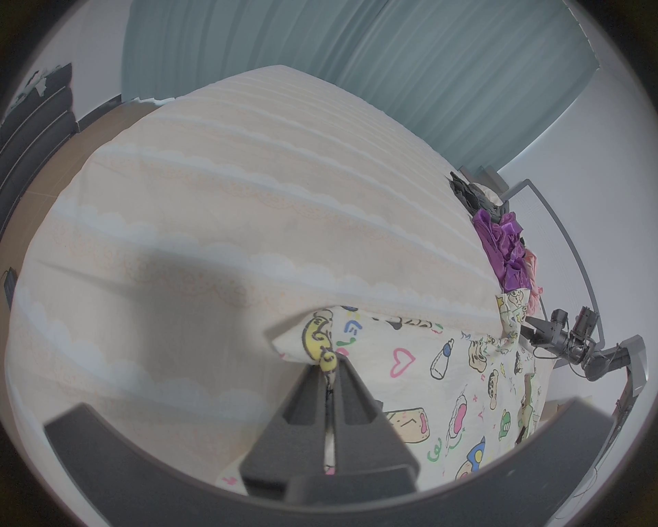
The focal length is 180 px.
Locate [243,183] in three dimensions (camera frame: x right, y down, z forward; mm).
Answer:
(-67, -63, 125)

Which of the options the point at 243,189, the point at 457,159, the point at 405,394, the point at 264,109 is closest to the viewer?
the point at 405,394

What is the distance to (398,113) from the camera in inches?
37.08

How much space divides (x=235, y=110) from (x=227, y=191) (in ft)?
0.572

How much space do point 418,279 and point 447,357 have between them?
0.252 feet

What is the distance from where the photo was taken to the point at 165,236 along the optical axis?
0.272ft

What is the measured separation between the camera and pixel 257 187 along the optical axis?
0.426 ft

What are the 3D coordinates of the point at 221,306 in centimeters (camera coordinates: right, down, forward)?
(-5.5, 2.2, 8.3)

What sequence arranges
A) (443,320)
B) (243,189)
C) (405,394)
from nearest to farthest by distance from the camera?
(405,394)
(243,189)
(443,320)

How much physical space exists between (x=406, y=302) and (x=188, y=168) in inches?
8.30

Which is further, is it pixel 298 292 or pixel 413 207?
pixel 413 207

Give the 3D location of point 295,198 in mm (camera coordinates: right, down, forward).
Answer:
(-27, -53, 141)

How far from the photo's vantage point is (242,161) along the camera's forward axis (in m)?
0.136

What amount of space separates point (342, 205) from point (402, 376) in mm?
148

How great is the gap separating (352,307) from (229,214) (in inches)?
4.01

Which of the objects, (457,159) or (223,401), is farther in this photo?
(457,159)

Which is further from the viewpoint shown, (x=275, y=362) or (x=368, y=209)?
(x=368, y=209)

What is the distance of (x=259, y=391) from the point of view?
0.235 feet

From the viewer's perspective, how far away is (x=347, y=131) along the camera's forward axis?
283 millimetres

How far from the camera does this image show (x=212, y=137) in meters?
0.136

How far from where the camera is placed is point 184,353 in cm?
6.4

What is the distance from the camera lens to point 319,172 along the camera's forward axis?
175 mm

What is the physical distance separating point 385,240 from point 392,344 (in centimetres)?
9.7
